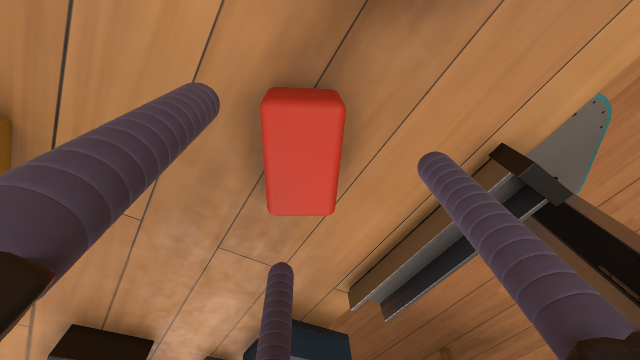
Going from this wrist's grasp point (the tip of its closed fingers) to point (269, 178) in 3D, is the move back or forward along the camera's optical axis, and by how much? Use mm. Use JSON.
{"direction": "forward", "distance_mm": 72}

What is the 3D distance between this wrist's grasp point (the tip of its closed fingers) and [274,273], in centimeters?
6.2

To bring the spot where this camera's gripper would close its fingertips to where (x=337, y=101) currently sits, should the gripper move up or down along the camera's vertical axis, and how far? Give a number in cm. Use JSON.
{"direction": "up", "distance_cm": 6.2}

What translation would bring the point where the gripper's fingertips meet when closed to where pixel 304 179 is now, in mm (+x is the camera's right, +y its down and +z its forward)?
(-7, -4, 73)

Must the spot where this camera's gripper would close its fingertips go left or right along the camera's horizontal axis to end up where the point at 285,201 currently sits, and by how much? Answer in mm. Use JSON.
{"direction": "left", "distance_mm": 24}

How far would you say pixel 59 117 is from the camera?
22.3 centimetres

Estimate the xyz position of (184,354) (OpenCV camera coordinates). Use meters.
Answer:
(-0.246, 0.317, 0.457)

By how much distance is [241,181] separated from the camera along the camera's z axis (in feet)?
0.884

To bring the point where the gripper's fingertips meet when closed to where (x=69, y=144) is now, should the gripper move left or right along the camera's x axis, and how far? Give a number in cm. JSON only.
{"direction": "left", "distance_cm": 4.2}

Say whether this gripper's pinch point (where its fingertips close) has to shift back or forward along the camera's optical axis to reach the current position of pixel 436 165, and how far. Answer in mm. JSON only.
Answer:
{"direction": "back", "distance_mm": 24}

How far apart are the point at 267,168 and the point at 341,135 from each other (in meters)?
0.066

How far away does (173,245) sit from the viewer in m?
0.313

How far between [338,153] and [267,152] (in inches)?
2.24

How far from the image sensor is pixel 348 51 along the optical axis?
0.209m

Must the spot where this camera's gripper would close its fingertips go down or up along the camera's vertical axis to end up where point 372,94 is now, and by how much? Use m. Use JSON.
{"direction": "up", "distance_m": 0.082}

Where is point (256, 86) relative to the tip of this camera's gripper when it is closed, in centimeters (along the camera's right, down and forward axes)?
(-4.9, -8.5, 7.8)

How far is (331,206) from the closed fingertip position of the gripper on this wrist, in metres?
0.096

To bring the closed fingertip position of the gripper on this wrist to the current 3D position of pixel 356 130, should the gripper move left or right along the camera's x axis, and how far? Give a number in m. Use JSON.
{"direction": "right", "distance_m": 0.042}

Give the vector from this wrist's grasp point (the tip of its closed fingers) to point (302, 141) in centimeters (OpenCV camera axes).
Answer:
(-0.7, -3.4, 5.5)

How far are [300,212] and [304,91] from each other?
0.348 ft
